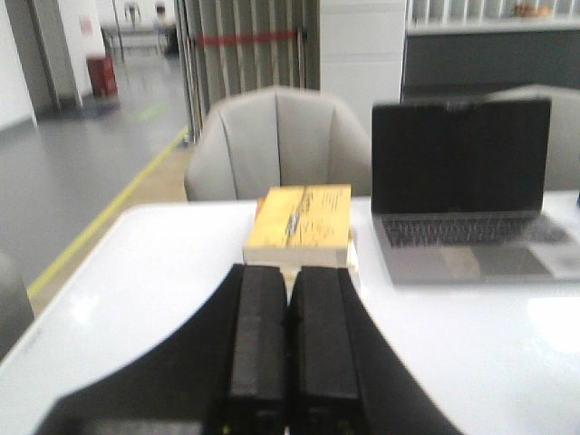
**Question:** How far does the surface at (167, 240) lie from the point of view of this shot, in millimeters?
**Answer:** 776 millimeters

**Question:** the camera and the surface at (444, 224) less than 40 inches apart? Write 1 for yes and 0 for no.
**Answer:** 1

